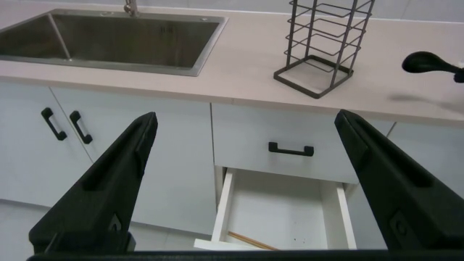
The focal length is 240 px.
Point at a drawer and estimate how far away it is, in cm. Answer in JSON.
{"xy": [286, 210], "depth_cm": 73.2}
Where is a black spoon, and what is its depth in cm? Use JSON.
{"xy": [423, 61], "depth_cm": 40.1}
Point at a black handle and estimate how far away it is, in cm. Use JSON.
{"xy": [75, 116], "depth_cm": 58.4}
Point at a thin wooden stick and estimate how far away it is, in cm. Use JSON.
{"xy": [234, 235], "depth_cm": 67.4}
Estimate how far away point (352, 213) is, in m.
0.693
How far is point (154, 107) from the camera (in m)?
0.535
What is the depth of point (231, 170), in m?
0.669
